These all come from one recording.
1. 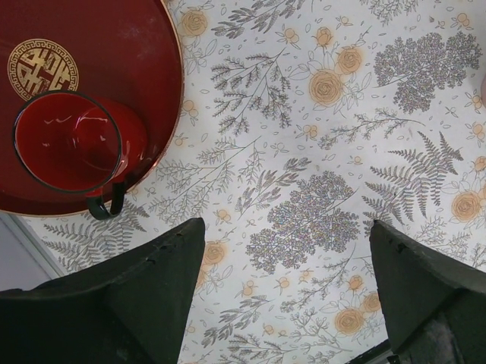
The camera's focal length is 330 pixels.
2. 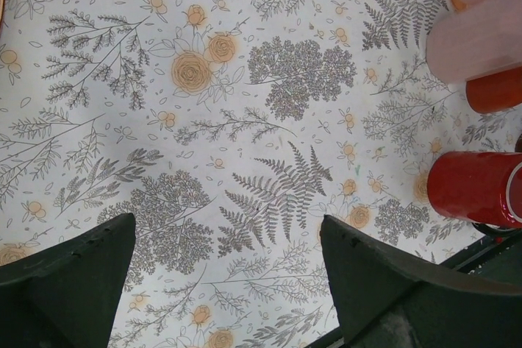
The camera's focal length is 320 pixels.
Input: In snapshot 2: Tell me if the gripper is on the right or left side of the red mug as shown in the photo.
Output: left
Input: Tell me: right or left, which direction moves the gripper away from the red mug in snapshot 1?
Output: right
